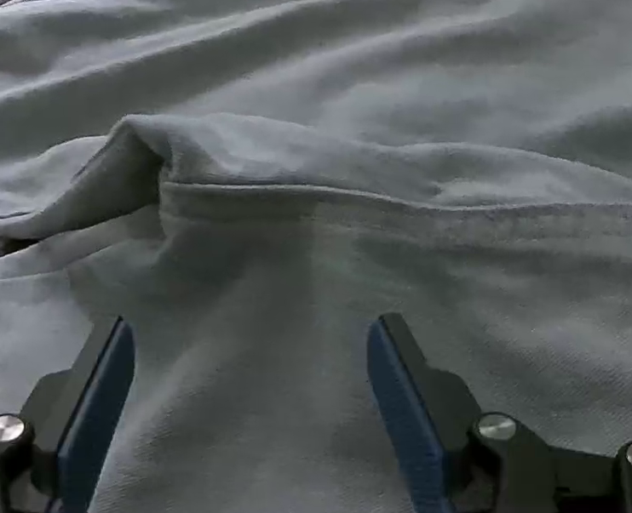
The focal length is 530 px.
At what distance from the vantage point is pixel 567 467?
76mm

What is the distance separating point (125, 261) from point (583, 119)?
0.21m

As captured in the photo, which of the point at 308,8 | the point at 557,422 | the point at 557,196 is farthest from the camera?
the point at 308,8

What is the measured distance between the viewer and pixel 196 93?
0.982 ft

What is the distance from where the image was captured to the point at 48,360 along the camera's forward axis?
18.5 centimetres

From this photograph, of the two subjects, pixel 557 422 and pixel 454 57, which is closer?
pixel 557 422

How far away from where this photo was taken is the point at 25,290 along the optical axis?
212 millimetres

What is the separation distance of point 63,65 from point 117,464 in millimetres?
305

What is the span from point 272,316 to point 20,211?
0.18 m

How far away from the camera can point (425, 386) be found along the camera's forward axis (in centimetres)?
9.4

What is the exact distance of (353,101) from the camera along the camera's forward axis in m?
0.25

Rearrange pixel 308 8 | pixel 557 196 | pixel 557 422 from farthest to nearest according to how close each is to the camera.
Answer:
pixel 308 8, pixel 557 196, pixel 557 422

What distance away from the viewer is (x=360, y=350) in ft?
0.51

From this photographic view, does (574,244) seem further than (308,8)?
No

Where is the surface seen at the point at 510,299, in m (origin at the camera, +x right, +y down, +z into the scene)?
(0.055, 0.013, 0.140)

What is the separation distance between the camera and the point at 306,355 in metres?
0.16

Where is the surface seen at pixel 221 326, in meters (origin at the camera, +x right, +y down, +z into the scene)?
(-0.031, 0.024, 0.173)

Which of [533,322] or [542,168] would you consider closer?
[533,322]

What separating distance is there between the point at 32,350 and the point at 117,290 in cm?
4.6

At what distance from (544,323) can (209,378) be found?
0.337ft

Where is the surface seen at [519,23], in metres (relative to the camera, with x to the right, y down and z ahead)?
(0.116, -0.124, 0.253)

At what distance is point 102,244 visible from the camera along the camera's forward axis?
217 millimetres

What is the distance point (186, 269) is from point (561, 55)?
0.690 ft
